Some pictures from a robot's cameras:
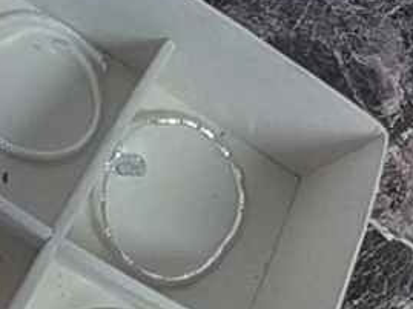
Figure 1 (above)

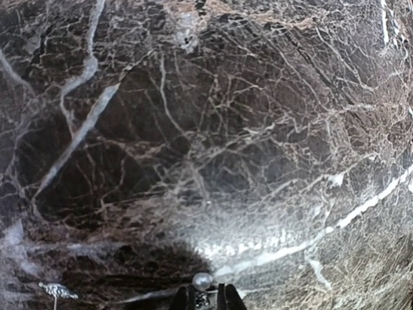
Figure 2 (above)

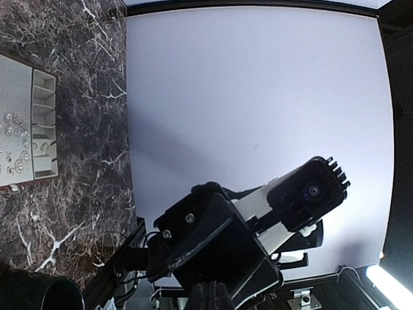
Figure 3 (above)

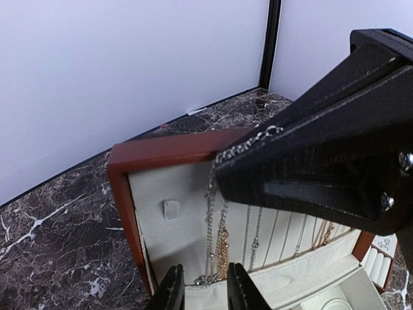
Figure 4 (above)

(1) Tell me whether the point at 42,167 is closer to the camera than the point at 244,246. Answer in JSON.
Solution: {"answer": false}
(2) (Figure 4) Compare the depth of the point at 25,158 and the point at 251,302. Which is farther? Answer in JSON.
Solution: {"answer": "point at 25,158"}
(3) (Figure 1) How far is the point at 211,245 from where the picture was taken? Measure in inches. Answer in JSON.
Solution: {"answer_in": 8.1}
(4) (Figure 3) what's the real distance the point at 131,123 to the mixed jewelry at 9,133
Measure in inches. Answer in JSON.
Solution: {"answer_in": 22.9}
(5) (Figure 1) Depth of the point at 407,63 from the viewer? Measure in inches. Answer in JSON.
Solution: {"answer_in": 11.7}
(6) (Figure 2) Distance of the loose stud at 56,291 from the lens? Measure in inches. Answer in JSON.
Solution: {"answer_in": 3.0}
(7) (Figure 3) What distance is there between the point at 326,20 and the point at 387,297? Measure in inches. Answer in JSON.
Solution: {"answer_in": 36.7}
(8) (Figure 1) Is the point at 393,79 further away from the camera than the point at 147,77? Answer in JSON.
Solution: {"answer": true}
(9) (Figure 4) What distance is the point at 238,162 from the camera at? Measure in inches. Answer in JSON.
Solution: {"answer_in": 2.8}
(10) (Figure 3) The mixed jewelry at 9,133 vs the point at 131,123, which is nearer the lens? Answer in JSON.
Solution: {"answer": "mixed jewelry at 9,133"}
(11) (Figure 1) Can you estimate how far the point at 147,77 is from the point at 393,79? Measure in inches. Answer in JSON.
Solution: {"answer_in": 6.6}
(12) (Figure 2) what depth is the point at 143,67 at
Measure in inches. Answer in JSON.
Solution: {"answer_in": 3.3}
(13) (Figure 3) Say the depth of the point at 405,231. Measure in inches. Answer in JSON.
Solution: {"answer_in": 68.4}
